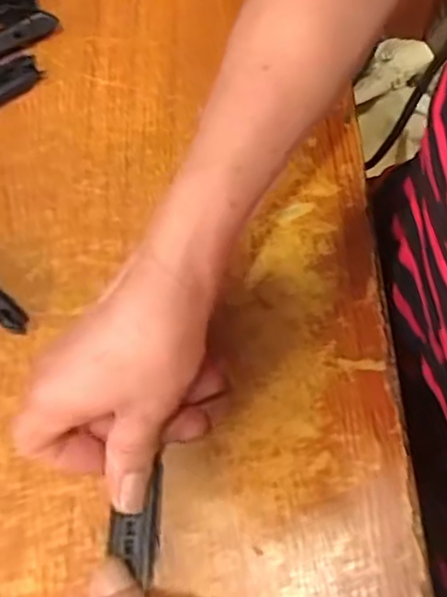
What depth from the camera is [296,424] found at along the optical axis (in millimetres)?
379

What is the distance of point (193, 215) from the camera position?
1.001 ft

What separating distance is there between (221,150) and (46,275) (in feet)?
0.546

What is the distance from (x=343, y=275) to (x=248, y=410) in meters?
0.093

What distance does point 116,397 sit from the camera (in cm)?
32.1

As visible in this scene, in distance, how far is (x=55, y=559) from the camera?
37.5 centimetres

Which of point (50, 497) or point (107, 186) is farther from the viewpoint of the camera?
point (107, 186)

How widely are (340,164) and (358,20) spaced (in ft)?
0.425

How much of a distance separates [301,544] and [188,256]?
0.160 meters

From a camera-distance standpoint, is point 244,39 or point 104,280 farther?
point 104,280

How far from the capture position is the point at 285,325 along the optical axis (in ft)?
1.294

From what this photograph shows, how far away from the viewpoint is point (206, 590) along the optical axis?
1.189 feet

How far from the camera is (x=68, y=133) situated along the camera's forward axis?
1.467ft

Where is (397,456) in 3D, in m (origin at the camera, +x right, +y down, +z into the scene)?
(0.095, 0.081, 0.366)

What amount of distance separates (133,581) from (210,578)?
0.046 m

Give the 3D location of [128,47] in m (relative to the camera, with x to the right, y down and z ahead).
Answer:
(-0.070, -0.184, 0.463)

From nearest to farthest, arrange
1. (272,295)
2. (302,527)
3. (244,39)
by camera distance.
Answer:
(244,39) → (302,527) → (272,295)

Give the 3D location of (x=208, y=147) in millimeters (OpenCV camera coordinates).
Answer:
(-7, -71, 301)

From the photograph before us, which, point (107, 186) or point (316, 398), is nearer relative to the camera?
point (316, 398)

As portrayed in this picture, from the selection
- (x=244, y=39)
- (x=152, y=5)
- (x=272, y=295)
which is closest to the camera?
(x=244, y=39)

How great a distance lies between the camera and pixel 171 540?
1.213ft

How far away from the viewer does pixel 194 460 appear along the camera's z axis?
0.381 meters

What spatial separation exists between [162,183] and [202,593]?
22.7cm
